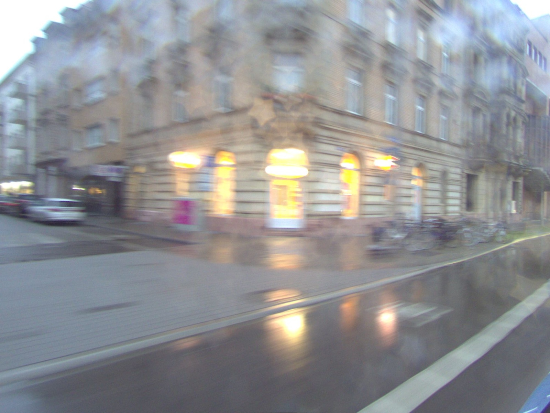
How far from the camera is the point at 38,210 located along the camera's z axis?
1991cm

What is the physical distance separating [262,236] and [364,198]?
5.51 m

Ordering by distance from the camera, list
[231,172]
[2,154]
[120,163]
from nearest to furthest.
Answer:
[231,172] < [120,163] < [2,154]

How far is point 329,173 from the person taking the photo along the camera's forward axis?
14358 mm

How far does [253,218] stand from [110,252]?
5.58 meters

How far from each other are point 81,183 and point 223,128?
17849 millimetres

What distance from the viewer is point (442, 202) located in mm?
20671

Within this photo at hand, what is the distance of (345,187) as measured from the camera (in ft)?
52.3

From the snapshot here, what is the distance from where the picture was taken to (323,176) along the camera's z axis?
1414 centimetres

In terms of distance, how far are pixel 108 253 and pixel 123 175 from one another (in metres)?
13.6

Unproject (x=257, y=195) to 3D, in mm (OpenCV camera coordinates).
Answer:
(-689, -449, 14137)

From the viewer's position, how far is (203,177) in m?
13.2

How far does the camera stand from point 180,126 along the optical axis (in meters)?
17.9

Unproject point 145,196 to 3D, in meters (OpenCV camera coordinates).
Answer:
(-7.66, -0.61, 20.56)

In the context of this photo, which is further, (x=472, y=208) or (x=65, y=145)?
(x=65, y=145)

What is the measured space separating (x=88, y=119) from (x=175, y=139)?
1250cm

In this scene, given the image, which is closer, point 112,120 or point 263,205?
point 263,205

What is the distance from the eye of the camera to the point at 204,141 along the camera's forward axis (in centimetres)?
1640

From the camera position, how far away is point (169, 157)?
1863 cm

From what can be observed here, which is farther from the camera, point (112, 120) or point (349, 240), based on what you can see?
point (112, 120)

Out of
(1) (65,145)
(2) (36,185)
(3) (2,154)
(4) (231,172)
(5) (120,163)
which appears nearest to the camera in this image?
(4) (231,172)

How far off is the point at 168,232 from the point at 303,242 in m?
6.83

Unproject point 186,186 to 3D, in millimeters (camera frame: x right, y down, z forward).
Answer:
(-4477, -973, 17579)
